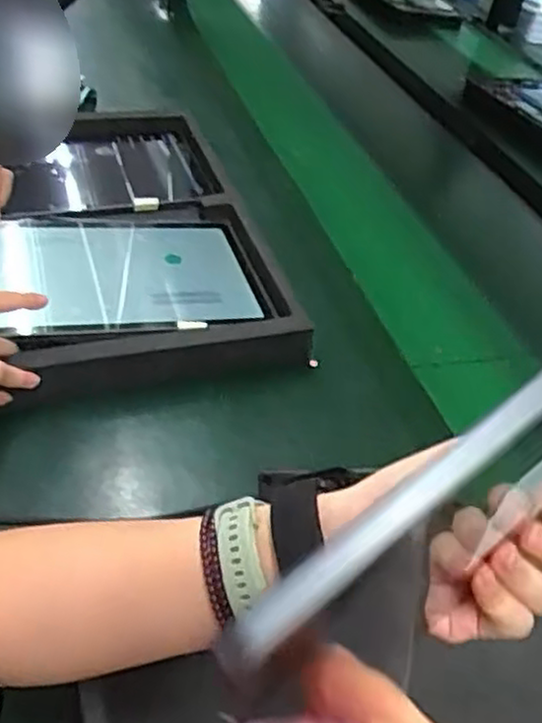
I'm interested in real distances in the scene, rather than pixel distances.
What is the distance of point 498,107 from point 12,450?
3.000 ft

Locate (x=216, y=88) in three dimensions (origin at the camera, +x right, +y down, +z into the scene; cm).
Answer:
(-7.8, -39.0, 101.7)

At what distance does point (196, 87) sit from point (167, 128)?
0.612ft

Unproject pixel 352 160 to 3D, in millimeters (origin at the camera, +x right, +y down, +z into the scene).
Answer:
(112, -279, 997)

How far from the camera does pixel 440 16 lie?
1.454 m

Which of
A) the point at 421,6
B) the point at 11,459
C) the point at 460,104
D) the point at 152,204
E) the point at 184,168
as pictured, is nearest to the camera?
the point at 11,459

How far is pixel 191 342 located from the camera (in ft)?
1.882

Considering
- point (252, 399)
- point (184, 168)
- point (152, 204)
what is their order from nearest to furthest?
point (252, 399) → point (152, 204) → point (184, 168)

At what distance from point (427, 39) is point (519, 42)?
7.36 inches

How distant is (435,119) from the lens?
3.696 ft

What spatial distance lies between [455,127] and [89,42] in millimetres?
571

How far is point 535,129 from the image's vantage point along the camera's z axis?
1.065 m

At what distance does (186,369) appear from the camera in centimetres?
57.0

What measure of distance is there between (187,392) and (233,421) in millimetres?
42

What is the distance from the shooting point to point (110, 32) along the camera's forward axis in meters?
1.122

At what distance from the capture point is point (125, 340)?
1.818 ft

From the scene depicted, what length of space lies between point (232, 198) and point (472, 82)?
2.110 feet

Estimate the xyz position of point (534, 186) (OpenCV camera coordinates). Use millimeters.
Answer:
(360, -239, 995)

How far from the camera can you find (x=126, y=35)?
1120 mm

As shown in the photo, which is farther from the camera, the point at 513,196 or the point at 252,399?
the point at 513,196

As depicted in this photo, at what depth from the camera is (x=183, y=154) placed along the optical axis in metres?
0.840

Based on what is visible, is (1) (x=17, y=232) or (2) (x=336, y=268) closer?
(1) (x=17, y=232)

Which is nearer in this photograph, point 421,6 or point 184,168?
point 184,168
